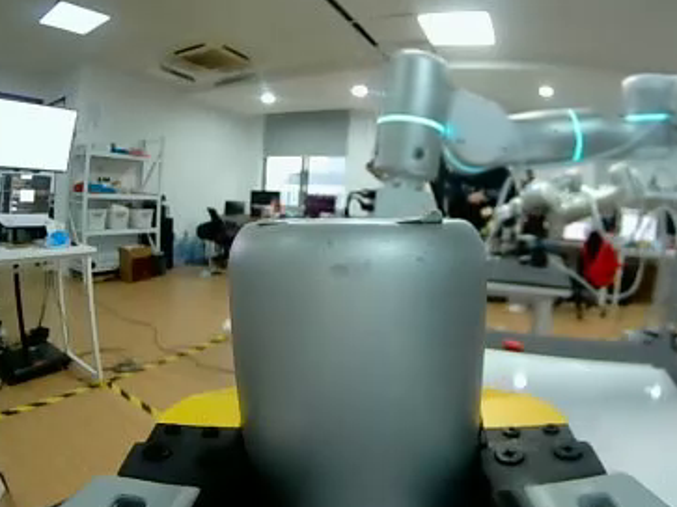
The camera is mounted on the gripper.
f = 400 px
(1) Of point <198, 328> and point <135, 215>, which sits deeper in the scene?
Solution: point <135, 215>
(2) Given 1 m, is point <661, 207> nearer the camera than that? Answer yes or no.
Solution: no
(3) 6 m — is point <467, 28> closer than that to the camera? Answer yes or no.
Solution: yes
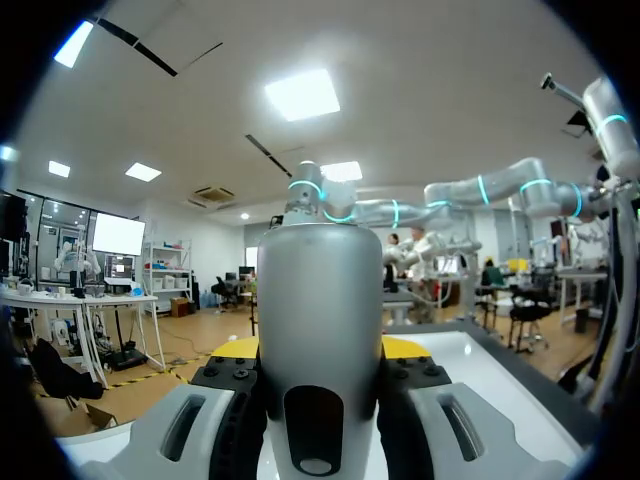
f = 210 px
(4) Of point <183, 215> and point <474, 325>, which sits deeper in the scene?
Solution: point <183, 215>
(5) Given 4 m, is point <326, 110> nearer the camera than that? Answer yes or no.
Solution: yes
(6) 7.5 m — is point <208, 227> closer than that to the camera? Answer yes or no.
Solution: yes
